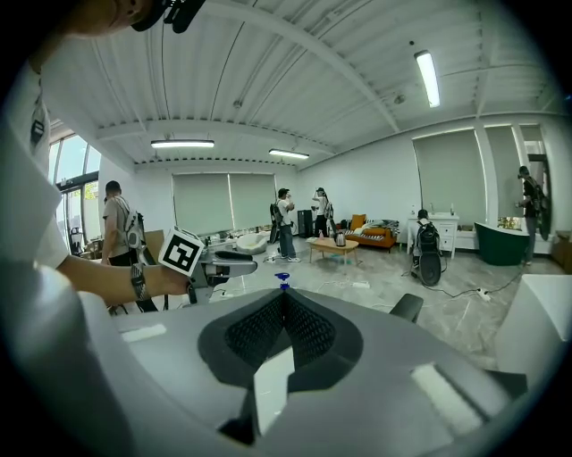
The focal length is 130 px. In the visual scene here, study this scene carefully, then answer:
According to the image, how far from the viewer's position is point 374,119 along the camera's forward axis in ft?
7.139

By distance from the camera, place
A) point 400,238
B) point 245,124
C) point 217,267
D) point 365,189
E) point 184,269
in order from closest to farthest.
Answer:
point 184,269 < point 217,267 < point 245,124 < point 400,238 < point 365,189

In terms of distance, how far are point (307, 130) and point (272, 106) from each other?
115.0 cm

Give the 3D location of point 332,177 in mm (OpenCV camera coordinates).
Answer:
(1543, -1543, 4264)

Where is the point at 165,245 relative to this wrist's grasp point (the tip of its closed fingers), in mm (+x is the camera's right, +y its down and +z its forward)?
(-211, -11, 88)

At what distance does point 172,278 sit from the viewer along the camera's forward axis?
0.695 feet

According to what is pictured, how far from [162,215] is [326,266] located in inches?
181.45

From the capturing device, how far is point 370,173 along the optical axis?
10.659 feet

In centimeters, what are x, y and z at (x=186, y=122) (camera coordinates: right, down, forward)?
(-175.9, -177.5, 171.9)

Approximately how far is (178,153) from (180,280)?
4241 millimetres

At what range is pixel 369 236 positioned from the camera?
9.412ft

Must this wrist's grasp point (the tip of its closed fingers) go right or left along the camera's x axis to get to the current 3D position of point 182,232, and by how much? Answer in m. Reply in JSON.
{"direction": "left", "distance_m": 0.188}

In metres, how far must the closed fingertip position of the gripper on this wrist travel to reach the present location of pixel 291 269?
2.604

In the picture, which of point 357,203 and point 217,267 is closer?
point 217,267

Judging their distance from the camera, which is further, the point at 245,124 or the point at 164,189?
the point at 164,189

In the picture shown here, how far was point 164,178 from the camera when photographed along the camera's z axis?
3117mm

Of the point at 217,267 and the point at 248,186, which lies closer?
the point at 217,267

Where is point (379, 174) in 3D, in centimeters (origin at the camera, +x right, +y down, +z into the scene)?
(248.6, -129.6, 305.8)

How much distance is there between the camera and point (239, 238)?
4.045 meters

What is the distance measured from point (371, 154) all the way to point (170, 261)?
433.4 cm

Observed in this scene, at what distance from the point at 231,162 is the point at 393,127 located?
463.7cm

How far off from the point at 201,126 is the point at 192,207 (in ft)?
8.570

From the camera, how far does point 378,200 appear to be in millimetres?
3187

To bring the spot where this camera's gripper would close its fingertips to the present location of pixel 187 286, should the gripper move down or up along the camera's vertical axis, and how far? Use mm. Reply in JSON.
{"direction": "down", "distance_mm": 80}

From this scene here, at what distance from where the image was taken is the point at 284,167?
204.74 inches

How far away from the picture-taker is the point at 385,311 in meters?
1.101

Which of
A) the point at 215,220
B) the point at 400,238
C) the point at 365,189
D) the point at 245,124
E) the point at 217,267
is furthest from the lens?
the point at 215,220
